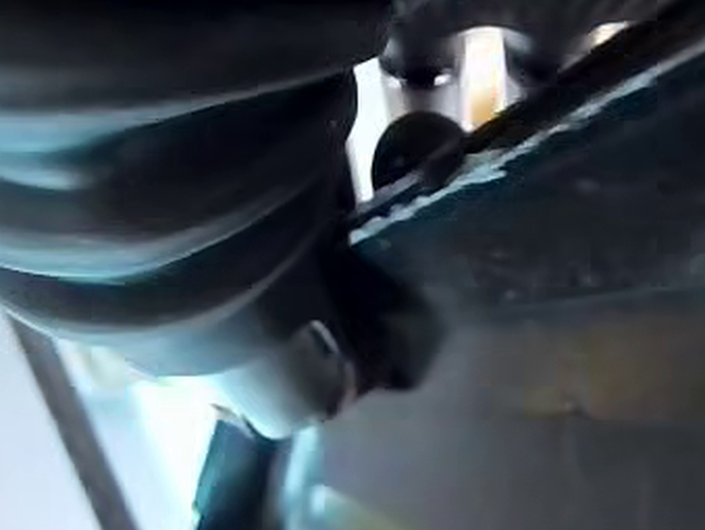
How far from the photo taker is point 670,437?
51mm

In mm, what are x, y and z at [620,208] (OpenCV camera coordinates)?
(22, -5, 49)

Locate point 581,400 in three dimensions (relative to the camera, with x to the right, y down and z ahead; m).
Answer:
(0.024, 0.014, 0.063)

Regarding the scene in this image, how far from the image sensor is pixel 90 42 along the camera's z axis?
54 mm

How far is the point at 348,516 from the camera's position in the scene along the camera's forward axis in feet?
0.39

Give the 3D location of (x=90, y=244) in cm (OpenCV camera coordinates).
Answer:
(-2.5, -0.2, 6.4)

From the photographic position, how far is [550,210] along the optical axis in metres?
0.05

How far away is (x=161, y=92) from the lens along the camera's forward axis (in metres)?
0.06

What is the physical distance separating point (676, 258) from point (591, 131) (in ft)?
0.04

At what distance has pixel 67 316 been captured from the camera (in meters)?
0.08

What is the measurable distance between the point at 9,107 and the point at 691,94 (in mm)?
51

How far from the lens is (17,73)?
2.09 inches

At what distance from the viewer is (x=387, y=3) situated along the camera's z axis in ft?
0.23

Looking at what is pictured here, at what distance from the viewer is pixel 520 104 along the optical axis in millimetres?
54
